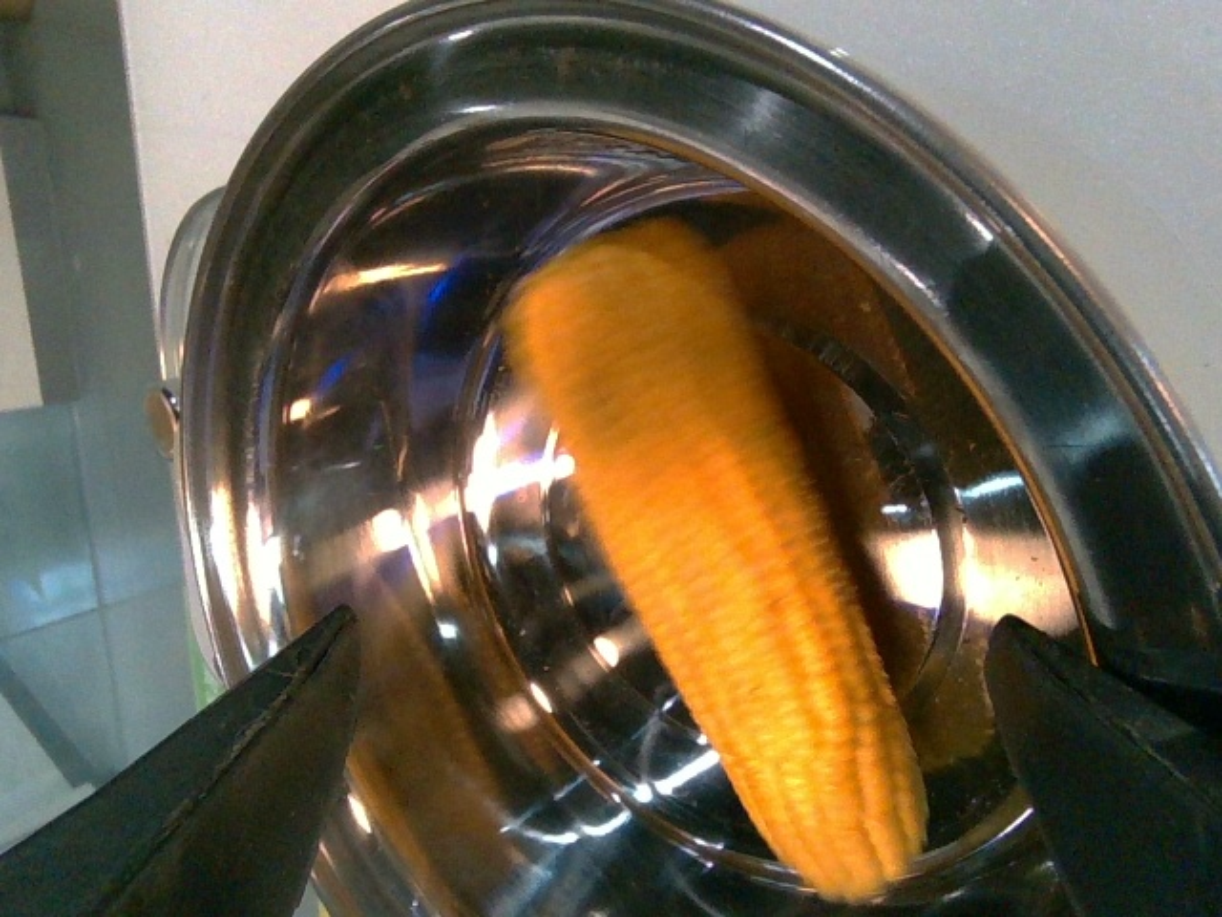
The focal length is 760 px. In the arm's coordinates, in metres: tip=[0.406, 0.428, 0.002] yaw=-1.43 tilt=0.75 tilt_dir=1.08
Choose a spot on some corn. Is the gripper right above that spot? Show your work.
Corn: at (726, 575)
Where the gripper would land: (894, 531)
Gap right in the picture ≈ -0.021 m
Gap up in the picture ≈ -0.006 m
Picture right, in the arm's axes = (cos(yaw), sin(yaw)) = (cos(-1.43), sin(-1.43)) = (0.140, -0.990)
Picture up, in the arm's axes = (-sin(yaw), cos(yaw)) = (0.990, 0.140)
Move = gap right × picture right + gap up × picture up = -0.021 × (0.140, -0.990) + (-0.006) × (0.990, 0.140) = (-0.009, 0.020) m
Target = tip + move = (0.406, 0.428) + (-0.009, 0.020) = (0.397, 0.448) m
Length of the move = √((-0.009)² + 0.020²) = 0.022 m
Lined up (within 0.02 m)? 0.022 ≥ 0.02, so no
